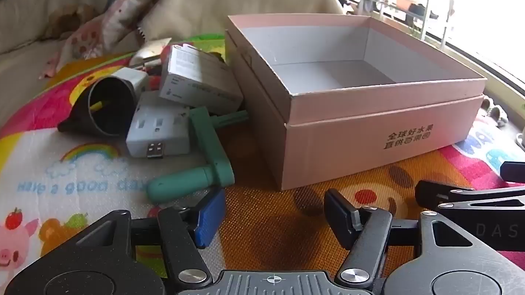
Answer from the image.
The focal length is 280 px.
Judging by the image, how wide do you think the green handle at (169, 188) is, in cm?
Somewhere near 1.5 cm.
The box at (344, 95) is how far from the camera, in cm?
I'd estimate 14.7 cm.
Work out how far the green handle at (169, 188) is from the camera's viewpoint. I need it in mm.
It's 157 mm away.
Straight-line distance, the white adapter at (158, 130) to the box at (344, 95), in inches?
The distance is about 5.3 in.
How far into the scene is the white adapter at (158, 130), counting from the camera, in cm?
Maybe 19.4 cm.
